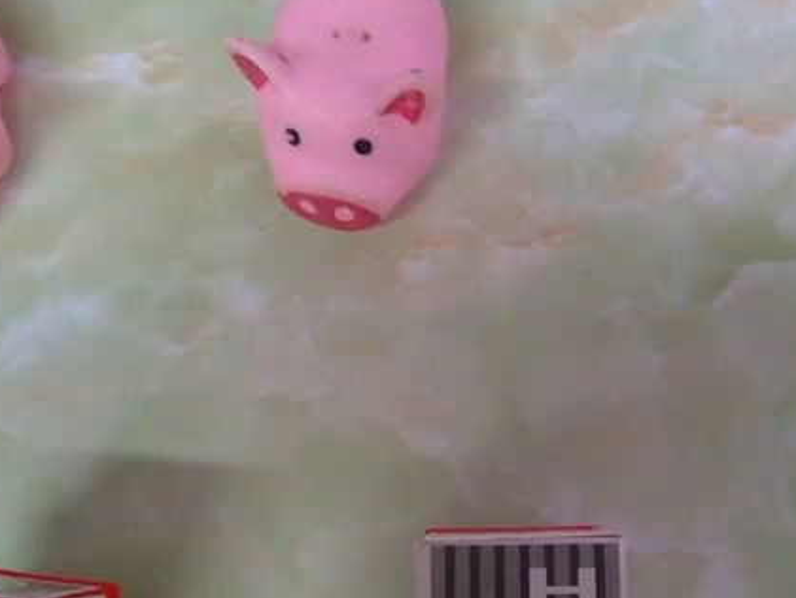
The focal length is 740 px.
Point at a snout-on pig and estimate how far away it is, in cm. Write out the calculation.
Pixel: (348, 69)
Edge pixels: (259, 116), (447, 51)
Size in pixels = √((447 − 259)² + (116 − 51)²) = 199 px
Physical size ≈ 3.4 cm
Depth = focal length × physical size / size in pixels = 740 × 3.4 / 199 = 12.6 cm
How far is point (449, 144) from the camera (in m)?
0.141
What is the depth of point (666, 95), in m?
0.144
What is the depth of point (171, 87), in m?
0.142
